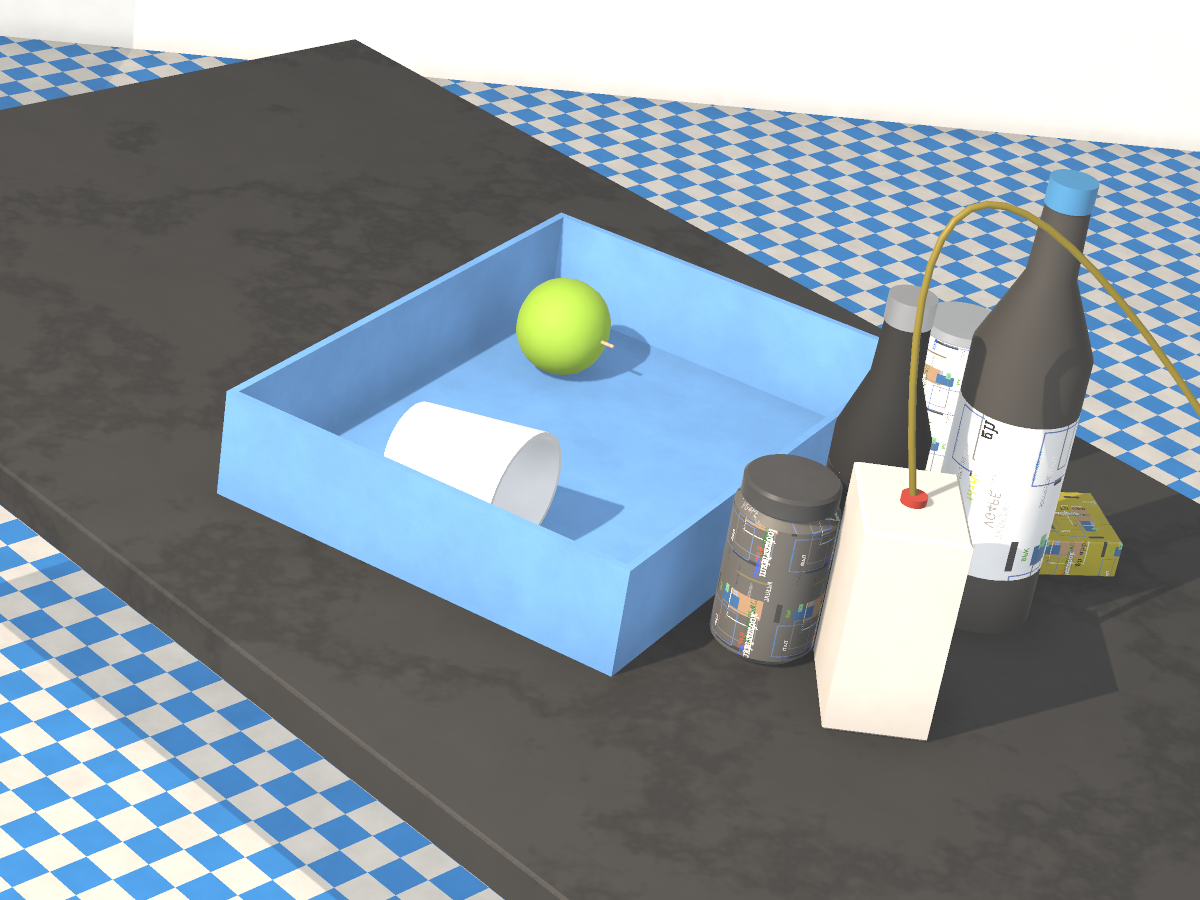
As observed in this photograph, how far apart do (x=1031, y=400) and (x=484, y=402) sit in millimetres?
424

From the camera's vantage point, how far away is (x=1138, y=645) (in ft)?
6.073

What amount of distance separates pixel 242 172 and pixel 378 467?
586 millimetres

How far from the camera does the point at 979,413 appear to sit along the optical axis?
1774 mm

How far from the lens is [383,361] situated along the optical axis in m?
1.963

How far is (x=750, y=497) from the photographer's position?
1.722m

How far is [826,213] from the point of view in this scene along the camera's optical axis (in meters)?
4.369

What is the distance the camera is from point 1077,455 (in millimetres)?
2071

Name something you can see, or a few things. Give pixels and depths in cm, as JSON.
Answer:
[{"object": "bottle", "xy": [1022, 414], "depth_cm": 176.0}, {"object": "jar", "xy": [777, 559], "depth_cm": 172.3}]

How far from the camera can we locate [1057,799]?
1.685 meters

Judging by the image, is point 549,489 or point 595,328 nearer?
point 549,489

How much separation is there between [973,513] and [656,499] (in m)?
0.230

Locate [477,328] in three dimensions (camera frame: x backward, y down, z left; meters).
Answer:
(-2.065, -0.087, 0.088)

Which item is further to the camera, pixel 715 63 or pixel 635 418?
pixel 715 63

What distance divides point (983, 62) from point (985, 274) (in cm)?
58.4

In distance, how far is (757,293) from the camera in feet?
6.736

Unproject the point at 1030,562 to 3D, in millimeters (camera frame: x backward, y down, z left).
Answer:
(-1820, 71, -273)
